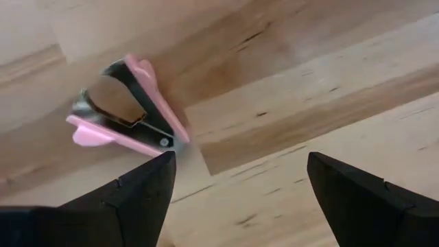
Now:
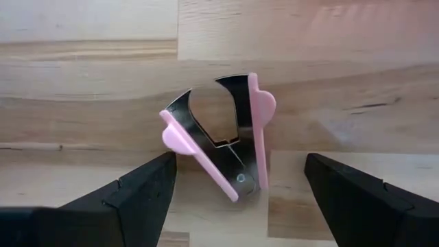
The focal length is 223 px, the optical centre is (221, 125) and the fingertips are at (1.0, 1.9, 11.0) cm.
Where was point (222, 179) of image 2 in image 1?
[150, 149]
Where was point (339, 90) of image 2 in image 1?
[219, 35]
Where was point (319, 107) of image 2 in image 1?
[208, 56]
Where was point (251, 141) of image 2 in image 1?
[157, 110]
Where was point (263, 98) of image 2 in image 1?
[141, 75]
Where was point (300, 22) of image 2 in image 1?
out of view
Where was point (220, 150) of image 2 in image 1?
[137, 127]
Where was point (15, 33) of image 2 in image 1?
out of view
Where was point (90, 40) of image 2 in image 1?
out of view
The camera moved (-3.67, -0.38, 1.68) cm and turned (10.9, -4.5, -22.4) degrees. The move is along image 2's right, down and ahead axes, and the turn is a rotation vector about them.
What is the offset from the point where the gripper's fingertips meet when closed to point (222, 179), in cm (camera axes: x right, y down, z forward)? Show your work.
Same point in image 1: (150, 149)
Lens distortion: small
Corrected for the turn = (150, 149) rotated by (-10.9, 4.5, 22.4) degrees = (155, 165)
Parallax in x = 155 - 222 = -67 px
Pixels from centre = 155 - 221 = -66 px
Depth = (focal length × move right - pixels from centre × move ahead) / parallax = (223 × (-3.67) - (-66) × 1.68) / (-67) = (-818.41 - (-110.88)) / (-67) = -707.53 / (-67) = 10.6 cm
Right of the camera = (x - centre x) × depth / focal length = (222 - 221) × 10.6 / 223 = 0.0 cm
Down from the camera = (y - centre y) × depth / focal length = (179 - 125) × 10.6 / 223 = 2.6 cm
From the fingertips = (right, down, depth) - fingertips = (0.0, 2.6, 10.6) - (1.0, 1.9, 11.0) = (-1.0, 0.7, -0.4) cm
Would the fingertips close on that exact spot? yes
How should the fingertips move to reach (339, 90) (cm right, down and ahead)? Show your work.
Same point in image 1: (219, 35)
Lens distortion: small
Corrected for the turn = (219, 35) rotated by (-10.9, 4.5, 22.4) degrees = (261, 89)
Parallax in x = 261 - 339 = -78 px
Pixels from centre = 261 - 221 = 40 px
Depth = (focal length × move right - pixels from centre × move ahead) / parallax = (223 × (-3.67) - 40 × 1.68) / (-78) = (-818.41 - 67.2) / (-78) = -885.61 / (-78) = 11.4 cm
Right of the camera = (x - centre x) × depth / focal length = (339 - 221) × 11.4 / 223 = 6.0 cm
Down from the camera = (y - centre y) × depth / focal length = (90 - 125) × 11.4 / 223 = -1.8 cm
From the fingertips = (right, down, depth) - fingertips = (6.0, -1.8, 11.4) - (1.0, 1.9, 11.0) = (5.0, -3.7, 0.4) cm
Would the fingertips close on that exact spot? no
